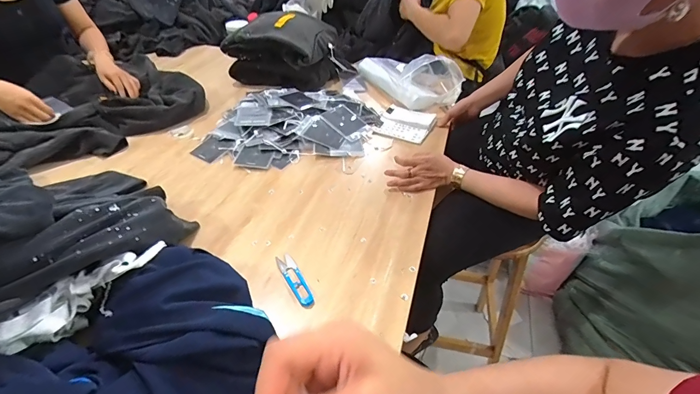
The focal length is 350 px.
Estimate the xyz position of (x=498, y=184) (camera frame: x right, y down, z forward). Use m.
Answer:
(0.293, -0.025, 0.685)

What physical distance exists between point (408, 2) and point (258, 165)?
0.83 m

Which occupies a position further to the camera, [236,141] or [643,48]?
[236,141]

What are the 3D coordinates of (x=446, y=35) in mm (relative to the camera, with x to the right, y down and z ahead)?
(333, -560, 1206)

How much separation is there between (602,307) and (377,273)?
1.07m

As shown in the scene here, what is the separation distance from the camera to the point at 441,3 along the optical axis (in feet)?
3.96

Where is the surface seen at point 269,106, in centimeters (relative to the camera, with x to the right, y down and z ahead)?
(-21.7, -24.5, 94.1)

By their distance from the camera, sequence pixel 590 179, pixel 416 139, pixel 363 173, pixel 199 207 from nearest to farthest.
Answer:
pixel 590 179 → pixel 199 207 → pixel 363 173 → pixel 416 139

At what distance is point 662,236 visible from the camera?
1019 mm

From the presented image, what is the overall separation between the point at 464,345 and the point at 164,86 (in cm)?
117.6

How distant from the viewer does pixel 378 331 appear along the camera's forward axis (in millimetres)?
536

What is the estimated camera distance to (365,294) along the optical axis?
1.923ft

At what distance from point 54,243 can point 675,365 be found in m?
1.59

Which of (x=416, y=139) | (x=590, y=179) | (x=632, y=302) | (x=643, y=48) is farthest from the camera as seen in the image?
(x=632, y=302)

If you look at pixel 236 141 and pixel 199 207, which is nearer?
pixel 199 207

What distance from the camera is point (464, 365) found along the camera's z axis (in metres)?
1.26

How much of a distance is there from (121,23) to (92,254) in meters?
1.28

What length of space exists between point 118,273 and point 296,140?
50.4 cm

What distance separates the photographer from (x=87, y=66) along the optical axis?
108.0 centimetres

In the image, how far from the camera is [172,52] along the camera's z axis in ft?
4.38

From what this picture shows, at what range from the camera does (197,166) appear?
2.748 ft

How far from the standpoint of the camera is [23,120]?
84.9 centimetres

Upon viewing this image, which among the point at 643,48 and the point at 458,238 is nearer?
the point at 643,48
